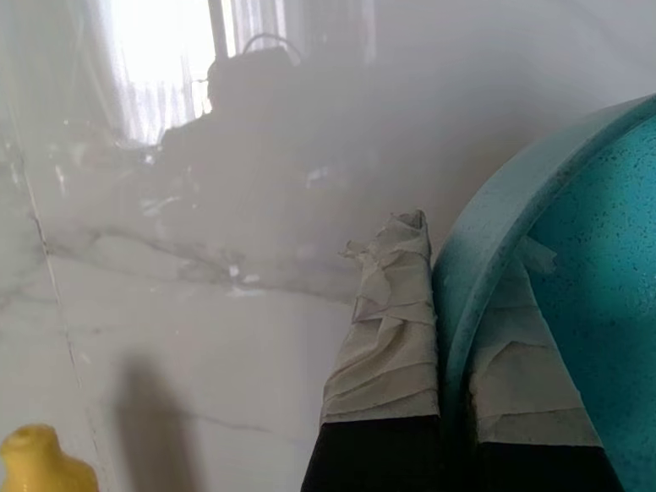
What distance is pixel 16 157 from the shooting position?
1.223ft

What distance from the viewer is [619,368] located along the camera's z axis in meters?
0.147

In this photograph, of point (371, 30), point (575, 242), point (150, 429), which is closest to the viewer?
point (575, 242)

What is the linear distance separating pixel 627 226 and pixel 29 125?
35.7 cm

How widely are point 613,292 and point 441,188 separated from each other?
23.4 cm

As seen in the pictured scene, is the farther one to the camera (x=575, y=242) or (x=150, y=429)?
(x=150, y=429)

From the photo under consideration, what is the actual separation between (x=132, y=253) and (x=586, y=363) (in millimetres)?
319

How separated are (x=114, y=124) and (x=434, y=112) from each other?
20.4 centimetres

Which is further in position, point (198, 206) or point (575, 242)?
point (198, 206)

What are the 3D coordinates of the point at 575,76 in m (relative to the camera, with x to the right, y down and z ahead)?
(0.161, -0.110, 0.343)

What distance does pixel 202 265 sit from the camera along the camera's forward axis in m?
0.392

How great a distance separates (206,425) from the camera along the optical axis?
43.6 centimetres

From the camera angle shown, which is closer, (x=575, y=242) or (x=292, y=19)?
(x=575, y=242)

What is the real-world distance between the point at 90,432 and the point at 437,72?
0.370m

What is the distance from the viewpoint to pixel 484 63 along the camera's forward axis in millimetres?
343

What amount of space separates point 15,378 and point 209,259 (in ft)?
0.575

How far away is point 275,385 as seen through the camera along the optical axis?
42.4cm

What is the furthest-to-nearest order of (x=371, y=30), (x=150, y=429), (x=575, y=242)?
1. (x=150, y=429)
2. (x=371, y=30)
3. (x=575, y=242)

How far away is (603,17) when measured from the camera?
33.0cm

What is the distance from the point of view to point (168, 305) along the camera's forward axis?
40.3 centimetres

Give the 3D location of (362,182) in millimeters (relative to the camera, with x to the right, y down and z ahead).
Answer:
(25, -43, 370)

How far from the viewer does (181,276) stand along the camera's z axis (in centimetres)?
39.5

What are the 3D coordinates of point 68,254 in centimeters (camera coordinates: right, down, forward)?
(-17.4, 0.6, 39.2)
